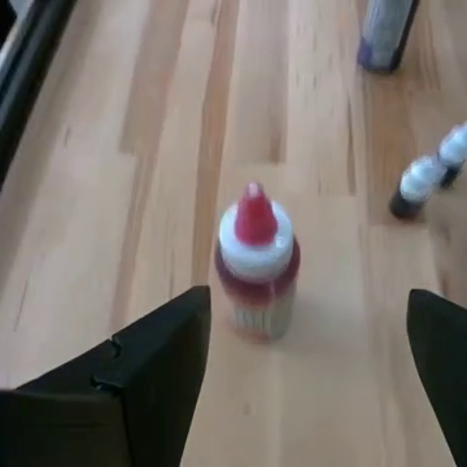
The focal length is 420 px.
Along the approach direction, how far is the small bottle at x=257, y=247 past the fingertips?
It's 1.6 inches.
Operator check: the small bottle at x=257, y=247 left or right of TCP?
That's left.
